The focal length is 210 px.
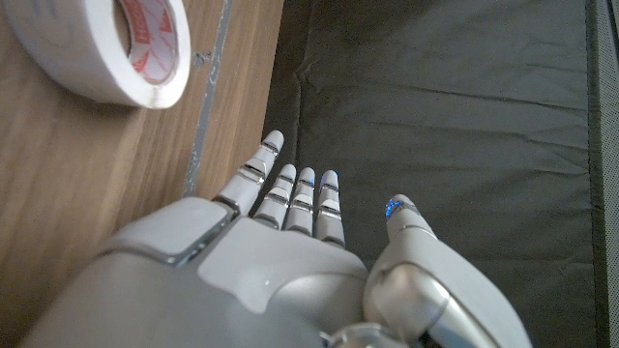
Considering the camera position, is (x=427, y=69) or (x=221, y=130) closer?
(x=221, y=130)

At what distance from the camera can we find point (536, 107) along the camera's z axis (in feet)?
1.79

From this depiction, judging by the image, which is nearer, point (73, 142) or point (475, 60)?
point (73, 142)

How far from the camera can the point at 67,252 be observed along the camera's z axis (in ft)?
0.34

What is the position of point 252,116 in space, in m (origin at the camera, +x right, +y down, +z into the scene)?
(-0.112, -0.112, 0.398)

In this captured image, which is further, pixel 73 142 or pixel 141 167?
pixel 141 167

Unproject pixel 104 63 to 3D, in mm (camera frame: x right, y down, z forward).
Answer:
(-79, -42, 82)

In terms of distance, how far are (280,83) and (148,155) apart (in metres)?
0.42

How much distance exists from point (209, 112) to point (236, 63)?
9.7cm

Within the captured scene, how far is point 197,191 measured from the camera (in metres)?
0.23

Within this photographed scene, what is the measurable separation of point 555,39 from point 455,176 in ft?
1.52

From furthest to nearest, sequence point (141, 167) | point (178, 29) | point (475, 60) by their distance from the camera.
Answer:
point (475, 60) > point (141, 167) > point (178, 29)

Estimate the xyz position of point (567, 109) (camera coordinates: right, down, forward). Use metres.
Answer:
(0.652, -0.171, 0.553)

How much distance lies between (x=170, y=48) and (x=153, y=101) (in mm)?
36

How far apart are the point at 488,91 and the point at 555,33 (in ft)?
0.86

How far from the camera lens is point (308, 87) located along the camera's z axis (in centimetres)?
51.4

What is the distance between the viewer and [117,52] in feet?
0.28

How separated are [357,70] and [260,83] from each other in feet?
0.80

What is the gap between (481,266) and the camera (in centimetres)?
49.2

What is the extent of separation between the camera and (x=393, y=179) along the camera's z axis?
0.50 meters

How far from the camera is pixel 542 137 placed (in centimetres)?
53.8

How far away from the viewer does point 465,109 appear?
52.9 centimetres

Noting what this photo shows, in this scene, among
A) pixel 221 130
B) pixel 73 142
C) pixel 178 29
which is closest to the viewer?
pixel 73 142
